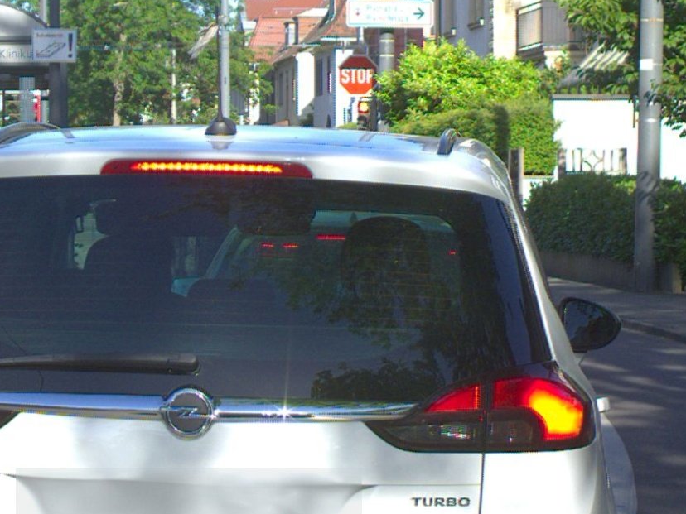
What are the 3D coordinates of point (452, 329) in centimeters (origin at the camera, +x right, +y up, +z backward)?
(23, -15, -590)

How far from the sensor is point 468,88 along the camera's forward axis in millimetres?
56788

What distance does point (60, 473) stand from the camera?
584 cm

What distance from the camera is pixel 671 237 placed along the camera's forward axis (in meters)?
34.8

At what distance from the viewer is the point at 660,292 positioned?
3457 centimetres

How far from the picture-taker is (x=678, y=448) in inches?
648

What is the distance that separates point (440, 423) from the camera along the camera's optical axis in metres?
5.84

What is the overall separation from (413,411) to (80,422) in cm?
69

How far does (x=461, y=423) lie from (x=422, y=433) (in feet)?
0.32

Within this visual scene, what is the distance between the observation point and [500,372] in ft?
19.0

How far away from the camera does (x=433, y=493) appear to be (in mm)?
5839

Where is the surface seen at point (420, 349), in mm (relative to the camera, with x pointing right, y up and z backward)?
(158, -188, -5817)

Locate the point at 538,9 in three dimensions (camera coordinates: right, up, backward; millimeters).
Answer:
(4611, 5793, -67169)

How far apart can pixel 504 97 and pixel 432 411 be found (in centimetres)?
4471

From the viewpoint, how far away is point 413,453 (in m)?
5.85
